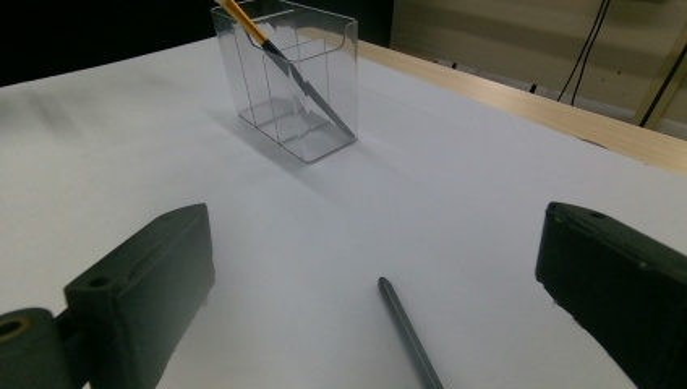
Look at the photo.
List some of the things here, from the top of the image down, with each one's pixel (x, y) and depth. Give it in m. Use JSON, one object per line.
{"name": "clear plastic organizer", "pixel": [305, 101], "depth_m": 0.258}
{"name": "dark gray pen", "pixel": [412, 342], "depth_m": 0.166}

